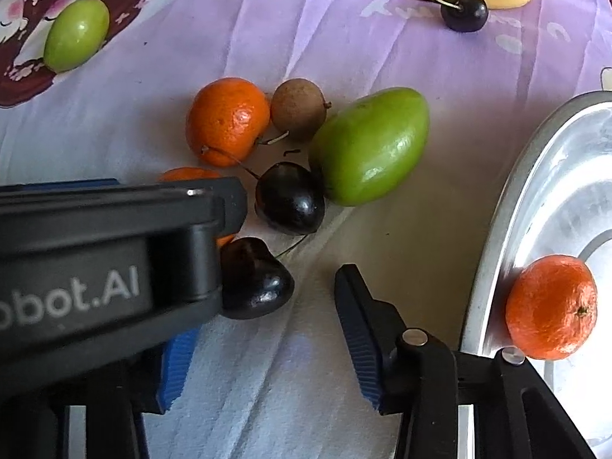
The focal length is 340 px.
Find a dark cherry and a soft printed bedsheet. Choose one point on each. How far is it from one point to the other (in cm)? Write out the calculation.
Dark cherry: at (256, 285), depth ≈ 10.7 cm
Soft printed bedsheet: at (272, 426), depth ≈ 10.2 cm
Offset across the image ≈ 5.6 cm
Depth offset = 10.7 - 10.2 = 0.5 cm
Straight-line distance = √(offset across the image² + depth offset²) = √(5.6² + 0.5²) = 5.6 cm
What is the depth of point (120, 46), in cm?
18.9
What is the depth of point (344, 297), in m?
0.10
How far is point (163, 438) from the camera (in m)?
0.10
